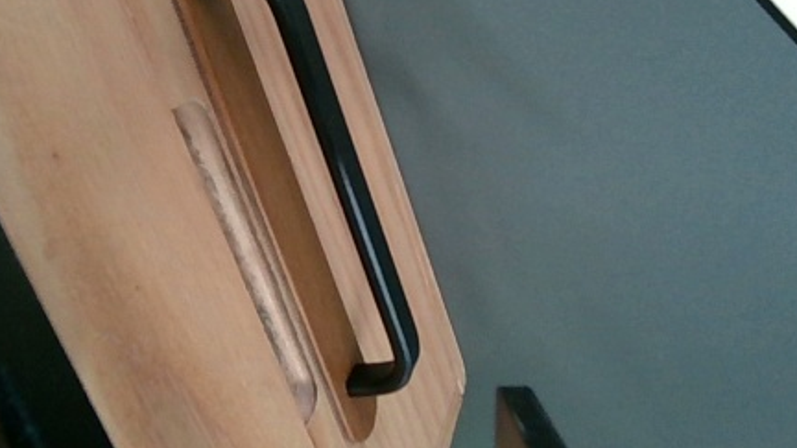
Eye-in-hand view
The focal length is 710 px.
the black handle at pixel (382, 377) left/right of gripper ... right
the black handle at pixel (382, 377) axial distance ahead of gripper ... 11 centimeters
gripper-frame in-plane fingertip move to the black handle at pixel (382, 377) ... right by 3 centimeters, down by 5 centimeters
